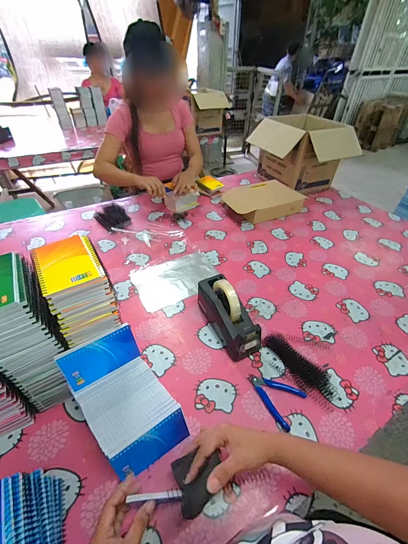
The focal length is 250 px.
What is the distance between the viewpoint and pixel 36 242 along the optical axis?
92.0 centimetres

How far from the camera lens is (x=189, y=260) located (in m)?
0.857

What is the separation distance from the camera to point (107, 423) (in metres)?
0.420

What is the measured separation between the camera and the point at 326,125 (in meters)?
1.264

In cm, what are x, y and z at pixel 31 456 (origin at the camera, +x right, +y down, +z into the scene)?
(-31.2, 33.3, 44.4)

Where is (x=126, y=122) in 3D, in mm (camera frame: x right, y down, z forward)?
(-333, -645, 1060)

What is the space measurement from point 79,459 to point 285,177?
1298 millimetres

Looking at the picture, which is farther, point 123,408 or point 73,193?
point 73,193

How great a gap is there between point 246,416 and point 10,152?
92.24 inches

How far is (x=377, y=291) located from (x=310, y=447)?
60.9 cm

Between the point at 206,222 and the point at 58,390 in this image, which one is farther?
the point at 206,222

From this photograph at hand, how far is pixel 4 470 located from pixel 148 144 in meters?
1.178

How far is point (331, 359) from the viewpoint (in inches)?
23.46

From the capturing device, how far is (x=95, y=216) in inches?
41.43

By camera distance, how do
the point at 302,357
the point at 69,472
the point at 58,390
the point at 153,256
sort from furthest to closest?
1. the point at 153,256
2. the point at 302,357
3. the point at 58,390
4. the point at 69,472

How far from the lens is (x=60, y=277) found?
14.85 inches

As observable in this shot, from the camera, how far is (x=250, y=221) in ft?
3.412

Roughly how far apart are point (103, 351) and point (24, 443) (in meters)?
0.225

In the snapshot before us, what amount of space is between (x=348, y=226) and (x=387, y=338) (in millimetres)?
574

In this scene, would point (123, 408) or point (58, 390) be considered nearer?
point (123, 408)

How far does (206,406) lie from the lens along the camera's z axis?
510 mm

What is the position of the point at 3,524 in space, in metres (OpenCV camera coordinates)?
(-0.237, 0.298, 0.291)

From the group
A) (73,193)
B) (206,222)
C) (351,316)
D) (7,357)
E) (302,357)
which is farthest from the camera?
(73,193)
